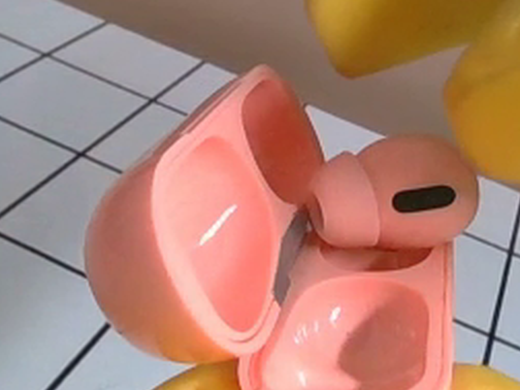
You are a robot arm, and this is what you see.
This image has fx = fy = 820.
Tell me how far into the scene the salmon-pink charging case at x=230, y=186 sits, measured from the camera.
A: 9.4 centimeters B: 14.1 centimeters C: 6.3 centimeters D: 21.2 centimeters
A
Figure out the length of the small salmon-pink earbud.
2.1 centimeters
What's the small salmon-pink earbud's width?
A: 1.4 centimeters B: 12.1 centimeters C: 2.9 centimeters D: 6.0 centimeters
A
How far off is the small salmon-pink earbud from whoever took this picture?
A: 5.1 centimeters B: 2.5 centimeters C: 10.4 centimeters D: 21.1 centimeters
C
